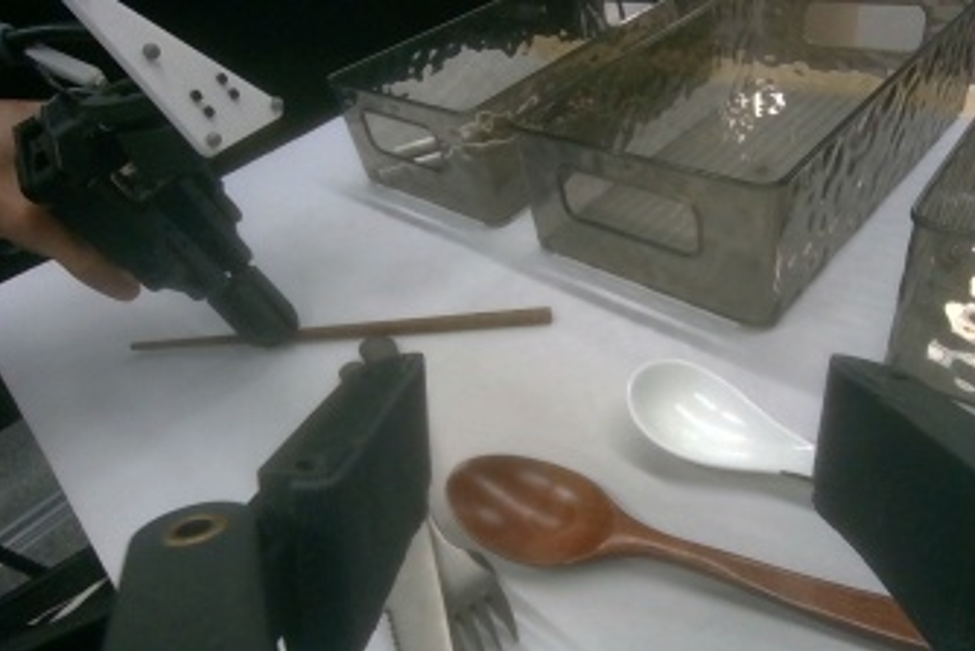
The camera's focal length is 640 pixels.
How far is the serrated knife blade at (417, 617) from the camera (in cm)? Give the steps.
Actual span: about 1.7 cm
Opposite edges: (392, 623), (444, 612)
Span in pixels = sqrt((444 - 392)^2 + (623 - 612)^2) = 53 px
Distance = focal length * actual span / span in pixels = 640 * 1.7 / 53 = 20.5 cm
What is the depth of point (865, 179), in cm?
31.2
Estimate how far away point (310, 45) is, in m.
0.880
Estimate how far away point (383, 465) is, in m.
0.080
